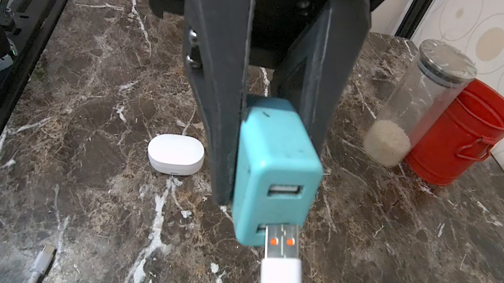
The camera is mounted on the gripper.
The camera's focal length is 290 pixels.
What would you say the width of the jar is?
a) 2.4 inches b) 1.3 inches
Answer: a)
Which sits closer to the camera, the jar or the teal charger adapter, in this frame?
a) the teal charger adapter b) the jar
Answer: a)
